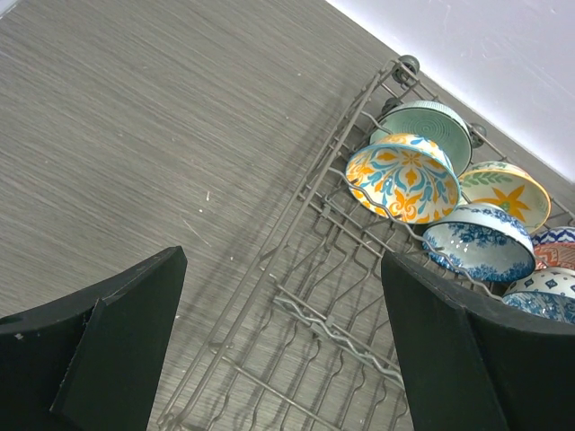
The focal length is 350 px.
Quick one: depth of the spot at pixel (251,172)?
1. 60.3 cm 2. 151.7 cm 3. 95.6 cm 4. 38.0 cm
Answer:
4
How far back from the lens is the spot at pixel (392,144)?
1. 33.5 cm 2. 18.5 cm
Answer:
1
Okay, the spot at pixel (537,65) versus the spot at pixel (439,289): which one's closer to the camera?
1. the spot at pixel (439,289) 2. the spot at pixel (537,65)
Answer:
1
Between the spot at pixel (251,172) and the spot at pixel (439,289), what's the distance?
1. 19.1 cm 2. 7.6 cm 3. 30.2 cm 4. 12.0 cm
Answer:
3
